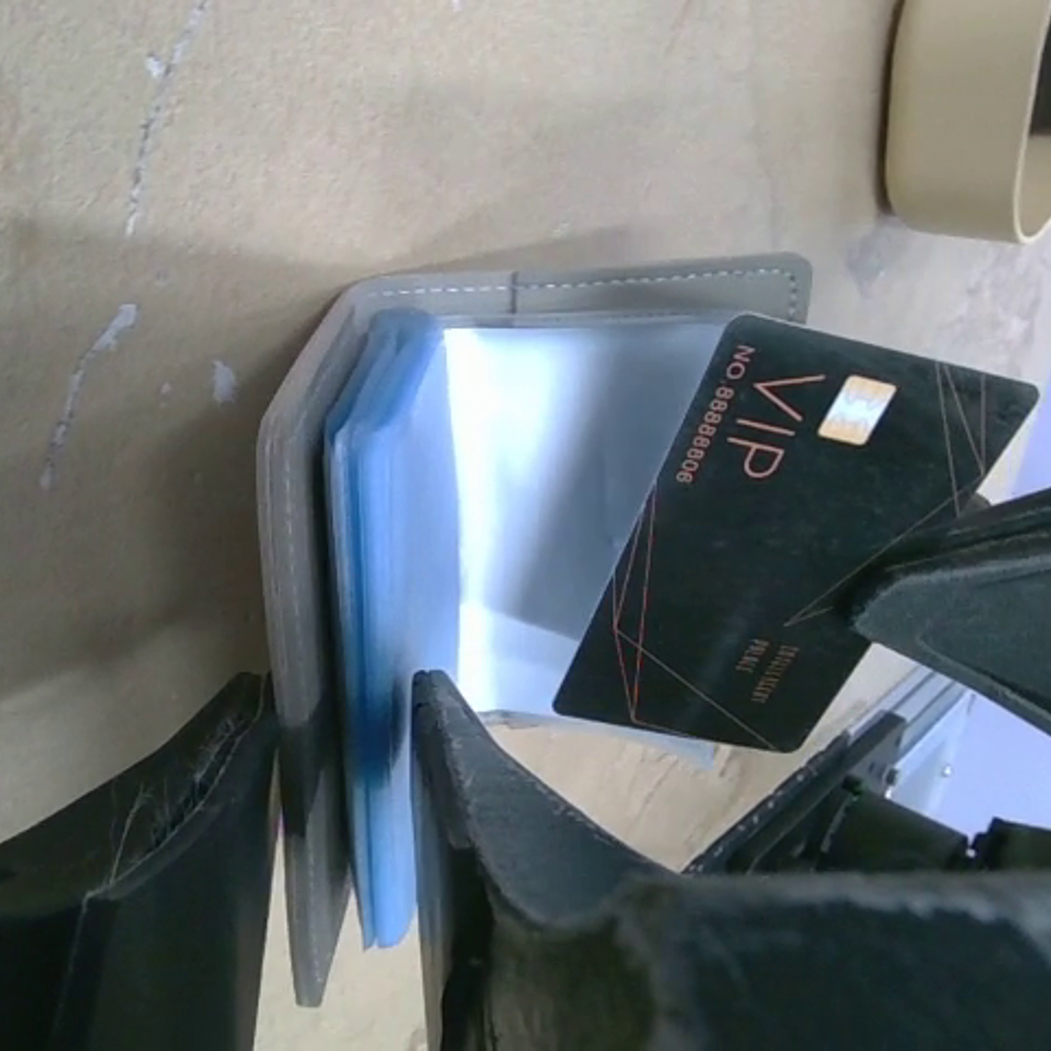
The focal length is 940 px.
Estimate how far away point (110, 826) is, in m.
0.083
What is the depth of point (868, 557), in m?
0.169
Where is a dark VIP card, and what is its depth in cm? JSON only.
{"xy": [841, 436], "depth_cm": 16.1}
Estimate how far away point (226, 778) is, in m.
0.099
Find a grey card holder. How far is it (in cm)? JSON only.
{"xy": [758, 283], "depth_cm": 17.6}
